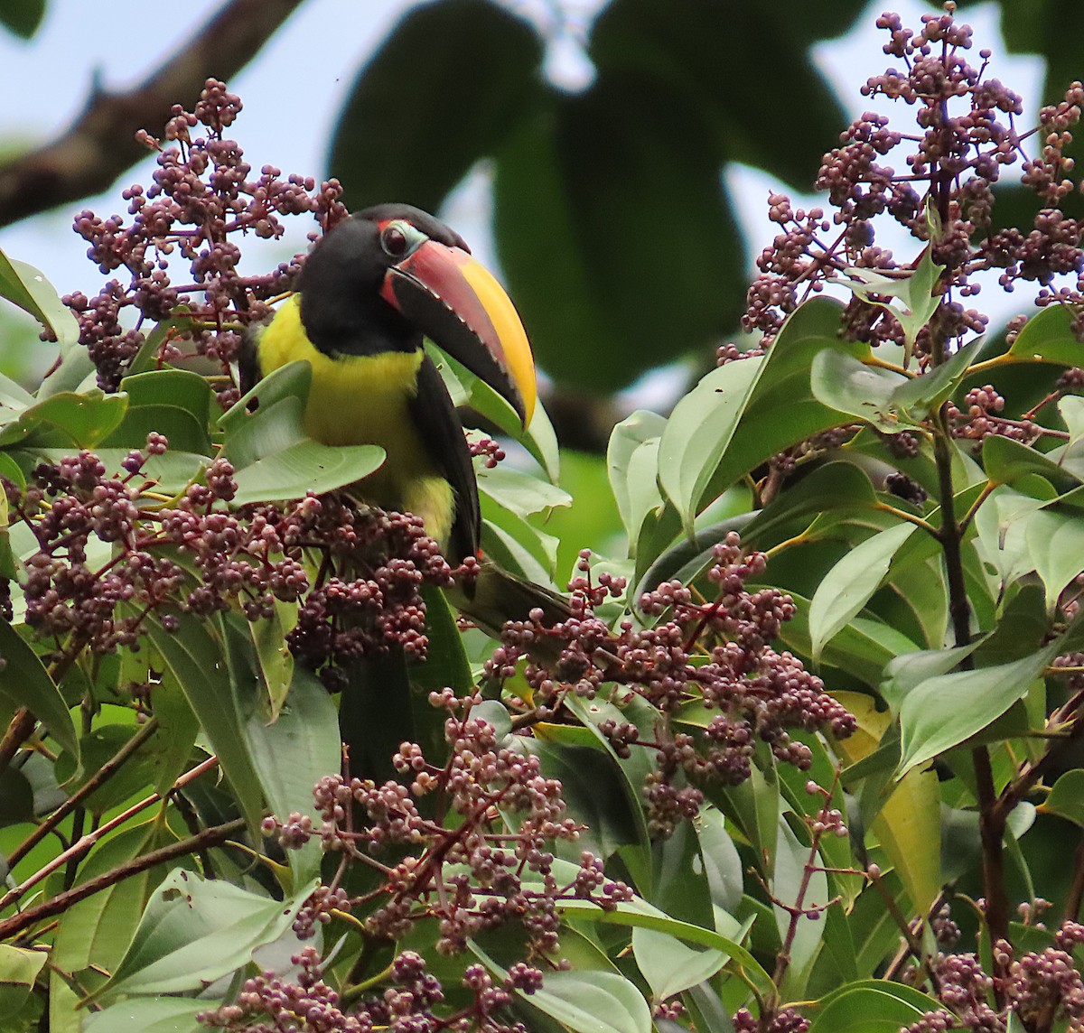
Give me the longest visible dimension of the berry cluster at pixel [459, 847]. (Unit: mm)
Roughly 132mm.

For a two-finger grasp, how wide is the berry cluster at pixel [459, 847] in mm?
The berry cluster at pixel [459, 847]: about 91mm.

